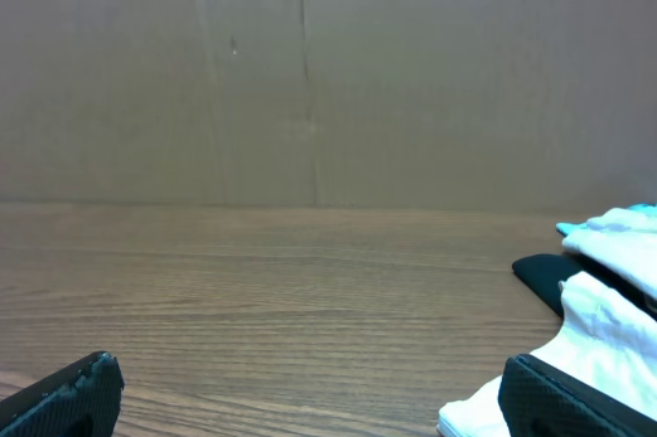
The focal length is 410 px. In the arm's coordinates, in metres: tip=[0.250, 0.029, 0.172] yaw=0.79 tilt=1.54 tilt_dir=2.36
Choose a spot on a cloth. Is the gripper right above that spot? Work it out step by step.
Cloth: pixel (612, 346)
Going straight down, the gripper lands: below the image
Gap right in the image: about 0.219 m
Gap up in the image: about 0.164 m
Image right, in the arm's axes = (cos(yaw), sin(yaw)) = (cos(0.79), sin(0.79)) = (0.704, 0.710)
Image up, in the arm's axes = (-sin(yaw), cos(yaw)) = (-0.710, 0.704)
Move = gap right * image right + gap up * image up = 0.219 * (0.704, 0.710) + 0.164 * (-0.710, 0.704) = (0.038, 0.271) m
New position = tip + move = (0.250, 0.029) + (0.038, 0.271) = (0.288, 0.300) m
Length of the move = sqrt(0.038^2 + 0.271^2) = 0.274 m
Lined up (within 0.02 m)? 0.274 >= 0.02, so no
